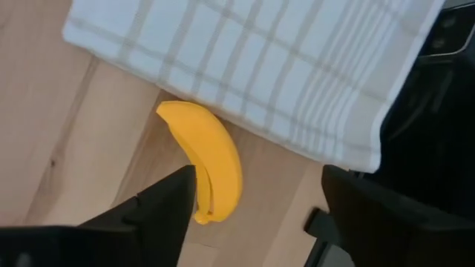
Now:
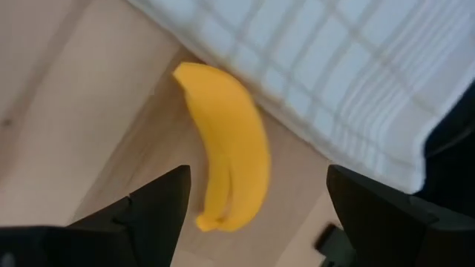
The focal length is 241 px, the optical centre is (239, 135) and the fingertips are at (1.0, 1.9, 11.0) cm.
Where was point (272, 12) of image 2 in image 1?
[222, 52]
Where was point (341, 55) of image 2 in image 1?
[287, 71]
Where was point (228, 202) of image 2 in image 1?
[211, 199]
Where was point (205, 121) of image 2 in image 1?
[185, 141]
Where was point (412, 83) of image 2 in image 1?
[356, 79]
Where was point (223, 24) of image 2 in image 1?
[185, 70]
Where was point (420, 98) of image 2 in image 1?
[367, 90]
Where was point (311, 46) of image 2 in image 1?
[259, 69]
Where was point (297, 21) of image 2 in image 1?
[245, 53]
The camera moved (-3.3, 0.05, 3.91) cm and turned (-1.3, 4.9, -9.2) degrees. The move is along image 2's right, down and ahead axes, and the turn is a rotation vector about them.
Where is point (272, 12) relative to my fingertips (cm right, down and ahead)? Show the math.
Same point in image 1: (222, 52)
Lens distortion: small
With the camera's turn undone = (222, 52) rotated by (1.3, -4.9, 9.2) degrees = (215, 42)
Shift in x = 215 - 272 = -57 px
Pixels from centre = 215 - 239 = -24 px
Depth = (focal length * move right - pixels from centre * move ahead) / shift = (241 * (-3.3) - (-24) * 3.91) / (-57) = (-795.3 - (-93.84)) / (-57) = -701.46 / (-57) = 12.3 cm
Right of the camera = (x - centre x) * depth / focal length = (272 - 239) * 12.3 / 241 = 1.7 cm
Down from the camera = (y - centre y) * depth / focal length = (12 - 135) * 12.3 / 241 = -6.3 cm
Offset = (right, down, depth) - fingertips = (1.7, -6.3, 12.3) - (1.0, 1.9, 11.0) = (0.7, -8.2, 1.3) cm
Between the fingers? no
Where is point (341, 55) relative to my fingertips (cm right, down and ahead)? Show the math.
Same point in image 1: (287, 71)
Lens distortion: small
With the camera's turn undone = (287, 71) rotated by (1.3, -4.9, 9.2) degrees = (276, 73)
Shift in x = 276 - 341 = -65 px
Pixels from centre = 276 - 239 = 37 px
Depth = (focal length * move right - pixels from centre * move ahead) / shift = (241 * (-3.3) - 37 * 3.91) / (-65) = (-795.3 - 144.67) / (-65) = -939.97 / (-65) = 14.5 cm
Right of the camera = (x - centre x) * depth / focal length = (341 - 239) * 14.5 / 241 = 6.1 cm
Down from the camera = (y - centre y) * depth / focal length = (55 - 135) * 14.5 / 241 = -4.8 cm
Offset = (right, down, depth) - fingertips = (6.1, -4.8, 14.5) - (1.0, 1.9, 11.0) = (5.1, -6.7, 3.5) cm
Between the fingers? no
